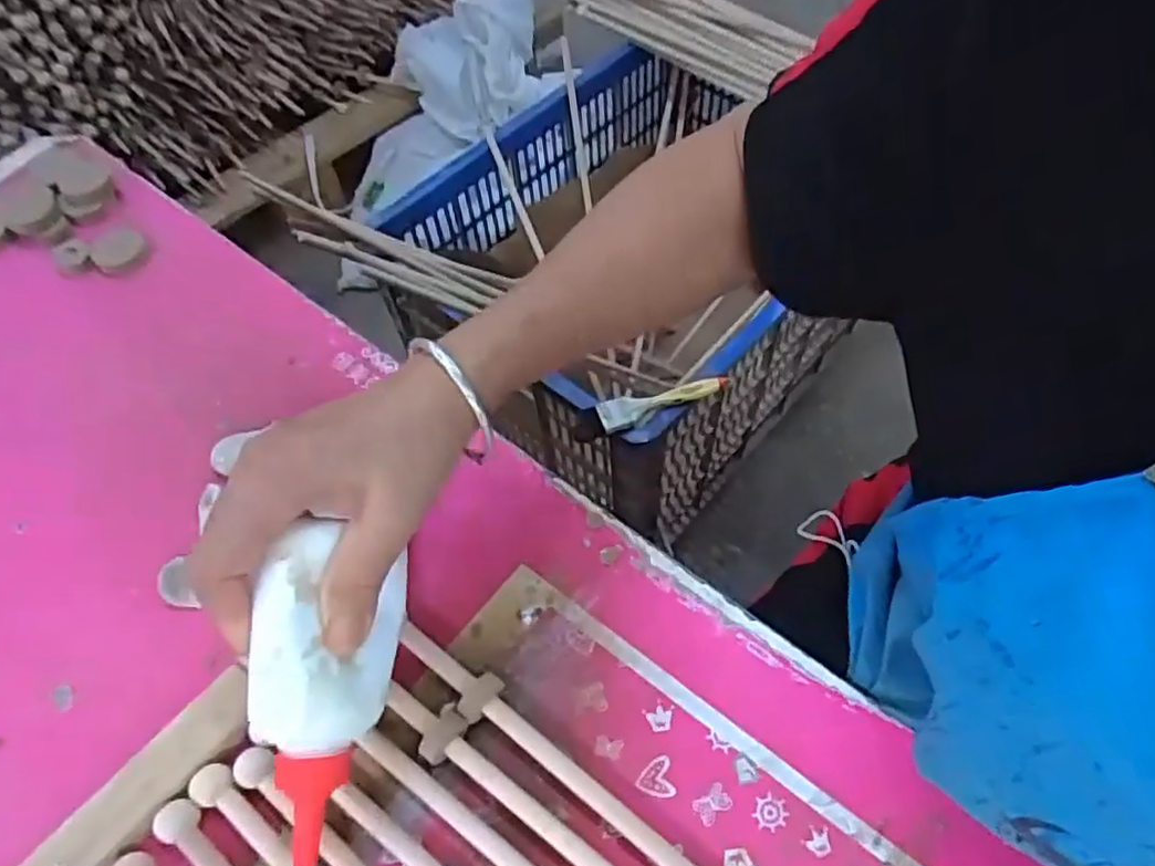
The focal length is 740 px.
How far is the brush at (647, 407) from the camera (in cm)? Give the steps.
Edge pixels: (591, 414), (726, 383)
Real size across the line of sight ≈ 14.6 cm
Apparent size = sqrt((726 - 591)^2 + (414 - 383)^2) = 139 px
Depth = focal length * real size / apparent size = 740 * 14.6 / 139 = 77.7 cm
